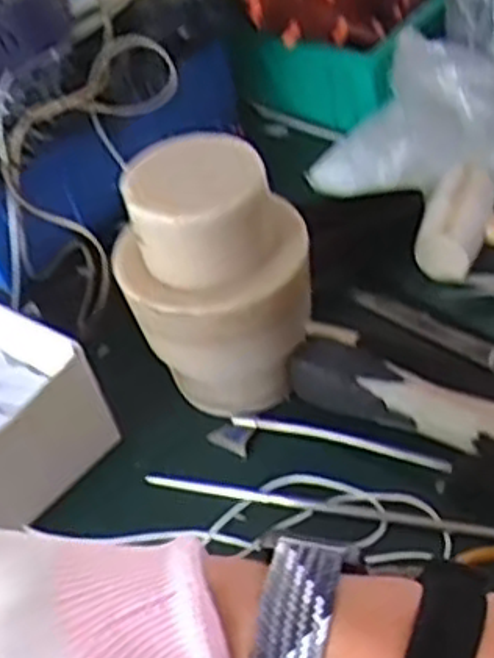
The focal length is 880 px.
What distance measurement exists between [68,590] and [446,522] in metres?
0.284

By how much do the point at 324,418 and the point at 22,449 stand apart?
7.16 inches

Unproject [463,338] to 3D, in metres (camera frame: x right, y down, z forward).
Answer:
(0.146, 0.006, 0.590)

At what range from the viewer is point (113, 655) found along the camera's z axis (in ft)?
0.817

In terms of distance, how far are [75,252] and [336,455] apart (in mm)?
297

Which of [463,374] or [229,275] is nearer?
[229,275]

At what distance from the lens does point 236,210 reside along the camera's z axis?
490 mm

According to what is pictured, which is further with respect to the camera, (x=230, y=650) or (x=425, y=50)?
(x=425, y=50)

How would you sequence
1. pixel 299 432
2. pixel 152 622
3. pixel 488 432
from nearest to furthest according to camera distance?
pixel 152 622 → pixel 488 432 → pixel 299 432

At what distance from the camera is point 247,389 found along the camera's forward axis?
0.556 meters

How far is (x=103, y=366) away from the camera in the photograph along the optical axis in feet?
2.154

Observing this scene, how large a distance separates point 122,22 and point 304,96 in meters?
0.161

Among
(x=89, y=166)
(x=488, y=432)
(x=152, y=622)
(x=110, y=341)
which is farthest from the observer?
(x=89, y=166)

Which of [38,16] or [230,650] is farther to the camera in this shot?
[38,16]

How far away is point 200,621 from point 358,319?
389mm

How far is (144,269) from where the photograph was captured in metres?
0.531

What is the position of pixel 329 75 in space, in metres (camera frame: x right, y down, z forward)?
(0.072, -0.208, 0.793)

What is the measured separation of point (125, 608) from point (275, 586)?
45mm

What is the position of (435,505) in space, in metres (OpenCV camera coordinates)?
(0.109, 0.102, 0.495)

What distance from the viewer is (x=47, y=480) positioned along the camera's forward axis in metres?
0.547

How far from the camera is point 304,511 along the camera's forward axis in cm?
51.1

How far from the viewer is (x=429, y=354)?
1.925 ft

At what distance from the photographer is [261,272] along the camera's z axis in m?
0.513
